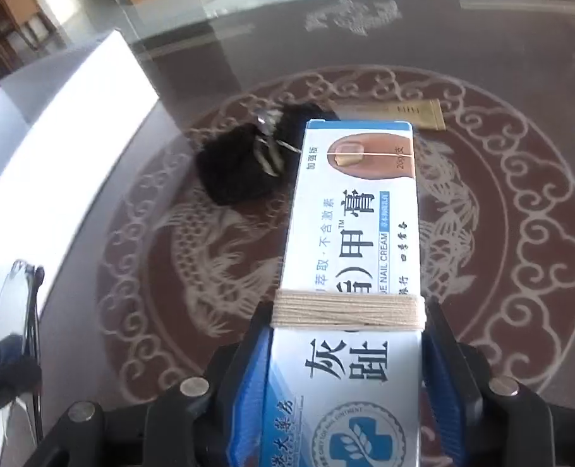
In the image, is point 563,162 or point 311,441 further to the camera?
point 563,162

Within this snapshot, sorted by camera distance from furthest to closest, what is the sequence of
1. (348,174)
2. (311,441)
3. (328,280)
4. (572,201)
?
(572,201) → (348,174) → (328,280) → (311,441)

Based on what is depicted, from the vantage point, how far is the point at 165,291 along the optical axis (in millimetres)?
273

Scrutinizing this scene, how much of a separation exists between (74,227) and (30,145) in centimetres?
9.4

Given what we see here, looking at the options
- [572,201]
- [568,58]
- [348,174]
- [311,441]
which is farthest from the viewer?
[568,58]

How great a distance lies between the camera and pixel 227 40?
1.508ft

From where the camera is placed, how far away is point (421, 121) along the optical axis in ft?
0.899

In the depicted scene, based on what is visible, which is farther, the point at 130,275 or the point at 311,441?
the point at 130,275

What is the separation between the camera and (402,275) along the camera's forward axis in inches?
4.39

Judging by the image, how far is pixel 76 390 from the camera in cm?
25.3

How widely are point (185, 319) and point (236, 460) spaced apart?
0.195 m

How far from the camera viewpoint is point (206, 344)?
239 millimetres

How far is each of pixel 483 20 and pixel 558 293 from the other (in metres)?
0.307

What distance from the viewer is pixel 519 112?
0.833ft

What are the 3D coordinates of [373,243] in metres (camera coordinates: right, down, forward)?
(0.027, 0.003, 0.119)

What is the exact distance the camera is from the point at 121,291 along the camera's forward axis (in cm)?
28.8

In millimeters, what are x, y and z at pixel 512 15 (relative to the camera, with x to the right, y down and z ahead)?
(237, -238, 323)

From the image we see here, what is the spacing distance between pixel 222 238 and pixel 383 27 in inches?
11.18

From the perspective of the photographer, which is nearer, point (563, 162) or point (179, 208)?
point (563, 162)

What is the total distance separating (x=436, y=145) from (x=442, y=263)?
0.312ft

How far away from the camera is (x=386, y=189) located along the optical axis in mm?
130

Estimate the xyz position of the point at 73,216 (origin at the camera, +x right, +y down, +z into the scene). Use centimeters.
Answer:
(-21.2, -1.4, 34.3)

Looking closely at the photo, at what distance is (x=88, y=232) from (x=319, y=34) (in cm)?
32.2
